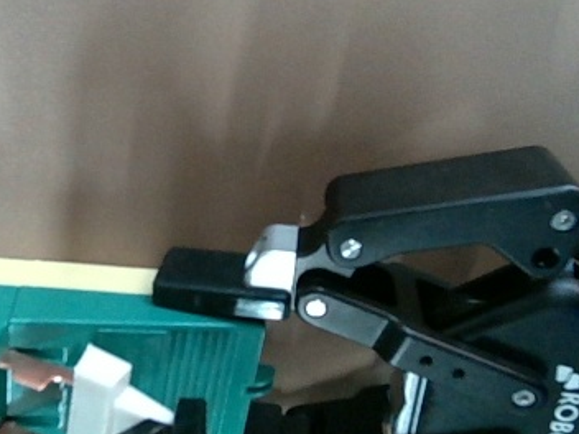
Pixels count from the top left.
### Tell me the distance between the spot at (431, 63) and the spot at (565, 147). I need it in cm. Leave out the unit.
5.3

### dist the spot at (63, 398) to the spot at (499, 87) in cm? Leave out the unit.
14.8

### Which is closer to the camera if you compare the spot at (63, 308) and the spot at (561, 74)?
spot at (63, 308)

### What depth does the camera see the spot at (565, 147) at in cm? Leave out the unit.
20.4

### Say the depth of the spot at (431, 63). I need it in cm. Leave out the unit.
18.2

